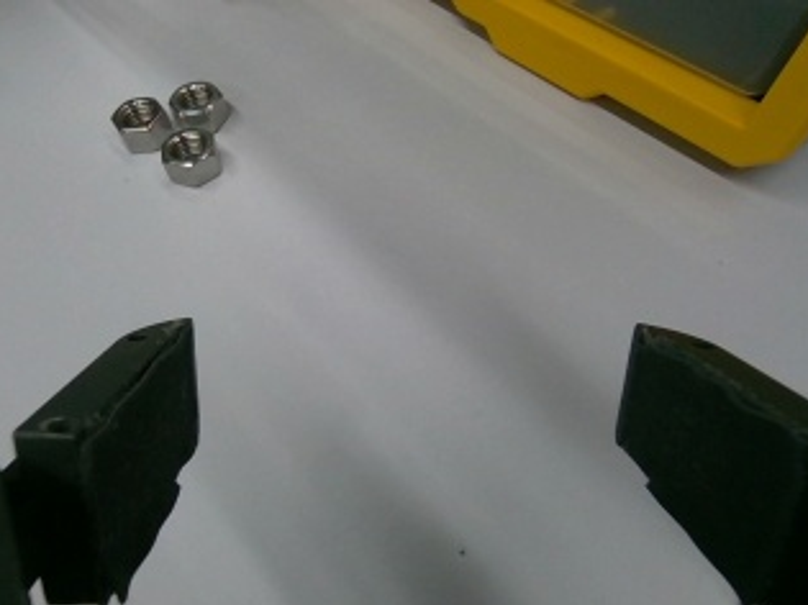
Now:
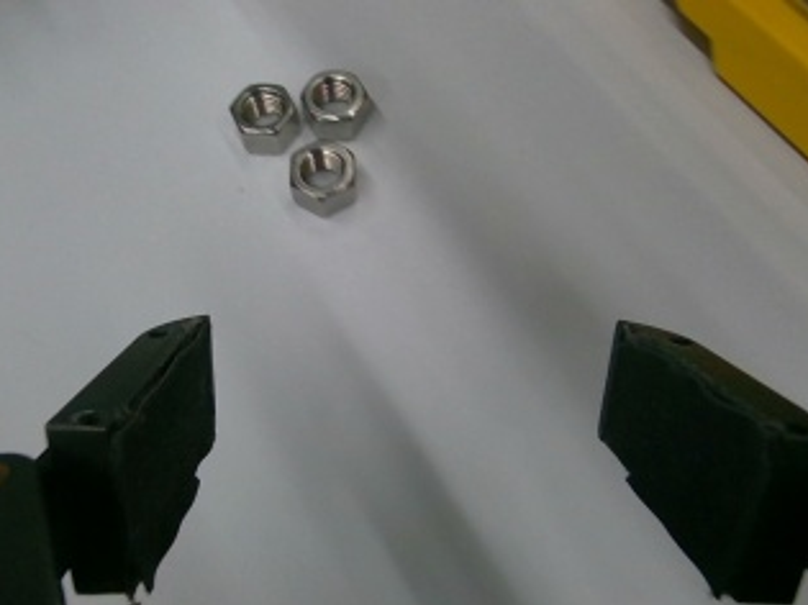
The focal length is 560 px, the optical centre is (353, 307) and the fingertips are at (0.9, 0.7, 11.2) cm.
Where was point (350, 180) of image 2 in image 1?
[211, 152]
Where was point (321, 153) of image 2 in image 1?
[187, 138]
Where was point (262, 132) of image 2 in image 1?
[139, 130]
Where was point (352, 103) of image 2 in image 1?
[210, 102]
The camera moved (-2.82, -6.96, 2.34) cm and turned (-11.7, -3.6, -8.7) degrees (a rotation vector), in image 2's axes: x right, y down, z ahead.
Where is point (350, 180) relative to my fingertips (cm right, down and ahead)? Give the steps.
Same point in image 1: (211, 152)
Lens distortion: small
Without the rotation = (211, 152) rotated by (11.7, 3.6, 8.7) degrees = (273, 4)
Shift in y = 4 - 180 = -176 px
Pixels from centre = 4 - 307 = -303 px
Depth = (focal length · move down - pixels from centre · move ahead) / shift = (560 · (-6.96) - (-303) · 2.34) / (-176) = (-3897.6 - (-709.02)) / (-176) = -3188.58 / (-176) = 18.1 cm
Right of the camera = (x - centre x) · depth / focal length = (350 - 353) · 18.1 / 560 = -0.1 cm
Down from the camera = (y - centre y) · depth / focal length = (180 - 307) · 18.1 / 560 = -4.1 cm
From the fingertips = (right, down, depth) - fingertips = (-0.1, -4.1, 18.1) - (0.9, 0.7, 11.2) = (-1.0, -4.8, 6.9) cm
Between the fingers? no
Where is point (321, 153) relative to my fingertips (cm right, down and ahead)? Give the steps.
Same point in image 1: (187, 138)
Lens distortion: small
Without the rotation = (187, 138) rotated by (11.7, 3.6, 8.7) degrees = (250, -16)
Shift in y = -16 - 153 = -169 px
Pixels from centre = -16 - 307 = -323 px
Depth = (focal length · move down - pixels from centre · move ahead) / shift = (560 · (-6.96) - (-323) · 2.34) / (-169) = (-3897.6 - (-755.82)) / (-169) = -3141.78 / (-169) = 18.6 cm
Right of the camera = (x - centre x) · depth / focal length = (321 - 353) · 18.6 / 560 = -1.1 cm
Down from the camera = (y - centre y) · depth / focal length = (153 - 307) · 18.6 / 560 = -5.1 cm
From the fingertips = (right, down, depth) - fingertips = (-1.1, -5.1, 18.6) - (0.9, 0.7, 11.2) = (-2.0, -5.8, 7.4) cm
Between the fingers? no
